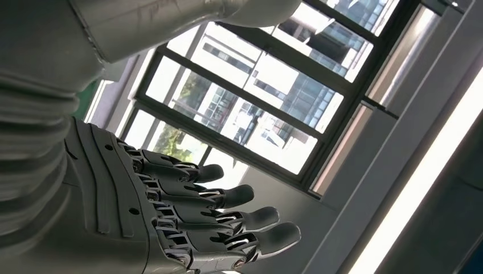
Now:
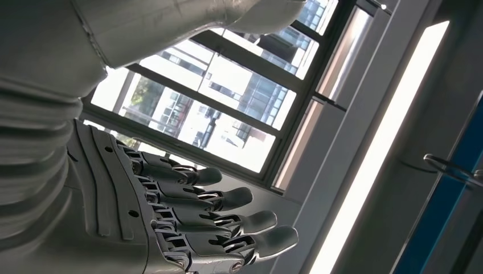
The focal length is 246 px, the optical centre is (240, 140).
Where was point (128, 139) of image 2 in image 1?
[174, 130]
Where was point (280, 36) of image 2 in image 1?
[331, 36]
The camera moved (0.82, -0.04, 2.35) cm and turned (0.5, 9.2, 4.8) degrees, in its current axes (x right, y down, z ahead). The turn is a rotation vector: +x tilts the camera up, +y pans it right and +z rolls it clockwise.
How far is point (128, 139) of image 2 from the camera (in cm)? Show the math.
Same point in image 1: (174, 130)
Lens distortion: small
Corrected for the turn = (174, 130) rotated by (-0.5, -9.2, -4.8) degrees = (129, 139)
Parallax in x = 129 - 128 = 1 px, too small to triangulate
Depth ~ 237.4 cm
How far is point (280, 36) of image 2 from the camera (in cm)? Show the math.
Same point in image 1: (331, 36)
Lens distortion: small
Corrected for the turn = (331, 36) rotated by (-0.5, -9.2, -4.8) degrees = (280, 37)
Parallax in y = 37 - 36 = 1 px, too small to triangulate
Depth ~ 259.5 cm
